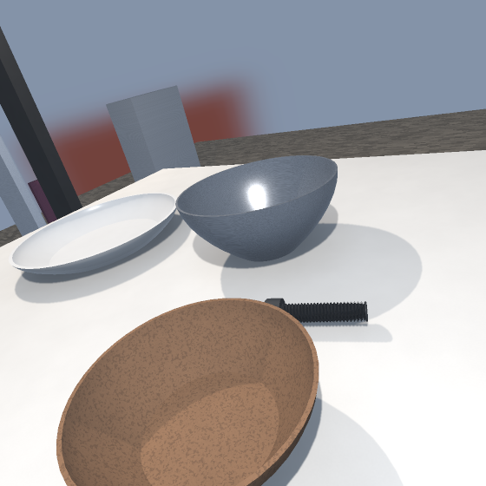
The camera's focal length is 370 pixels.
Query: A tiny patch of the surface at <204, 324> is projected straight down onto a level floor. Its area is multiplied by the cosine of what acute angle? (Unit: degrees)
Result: 61°
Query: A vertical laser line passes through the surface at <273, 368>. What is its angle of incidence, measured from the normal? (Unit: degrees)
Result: 51°
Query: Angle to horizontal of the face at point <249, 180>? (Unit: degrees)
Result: 67°
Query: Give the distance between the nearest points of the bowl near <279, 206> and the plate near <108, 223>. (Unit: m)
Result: 0.056 m
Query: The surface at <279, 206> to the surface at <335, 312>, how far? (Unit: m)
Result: 0.079 m
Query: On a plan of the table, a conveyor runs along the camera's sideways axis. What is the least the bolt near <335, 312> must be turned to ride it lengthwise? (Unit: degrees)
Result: 15°
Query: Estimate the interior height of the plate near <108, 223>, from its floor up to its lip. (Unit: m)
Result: 0.024 m
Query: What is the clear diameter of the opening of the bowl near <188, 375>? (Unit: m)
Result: 0.107 m
